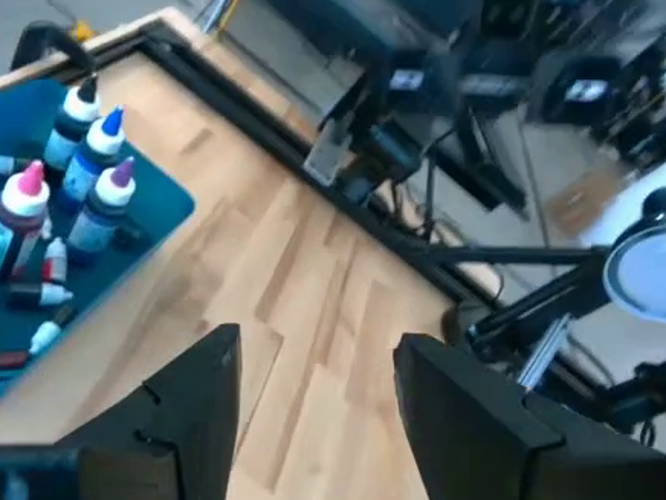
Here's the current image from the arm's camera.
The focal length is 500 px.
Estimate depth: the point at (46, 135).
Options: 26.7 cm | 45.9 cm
45.9 cm
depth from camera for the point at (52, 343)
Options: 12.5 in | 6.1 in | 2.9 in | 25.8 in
12.5 in
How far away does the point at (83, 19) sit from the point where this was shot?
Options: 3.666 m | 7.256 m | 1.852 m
1.852 m
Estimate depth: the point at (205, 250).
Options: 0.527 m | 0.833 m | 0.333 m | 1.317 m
0.527 m
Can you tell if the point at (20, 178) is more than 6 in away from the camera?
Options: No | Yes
Yes
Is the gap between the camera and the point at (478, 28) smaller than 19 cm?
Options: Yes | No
No
